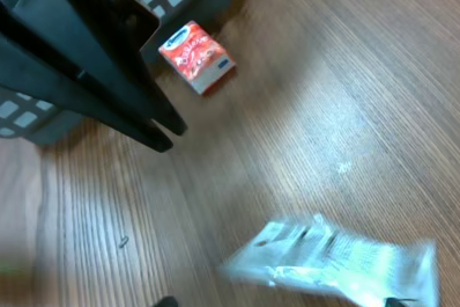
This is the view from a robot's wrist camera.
1. I need the width of the small red box.
1) 8.6 centimetres
2) 1.8 centimetres
3) 3.0 centimetres
4) 5.1 centimetres
4) 5.1 centimetres
2. closer to camera: the printed plastic packet or the small red box?
1) the printed plastic packet
2) the small red box
1) the printed plastic packet
